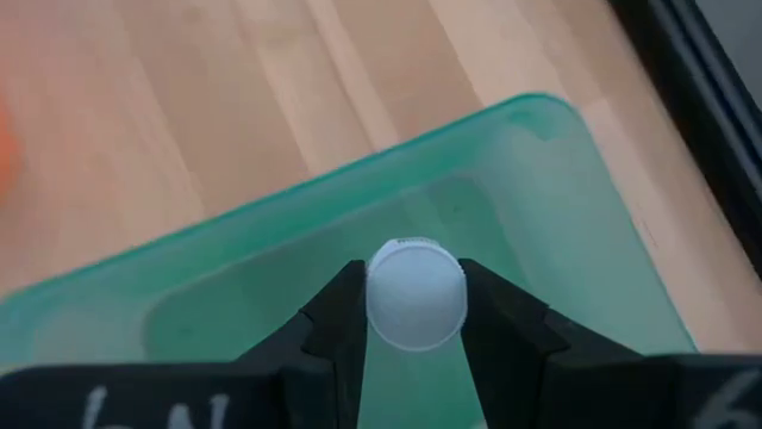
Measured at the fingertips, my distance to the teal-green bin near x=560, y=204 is 0.12 m.
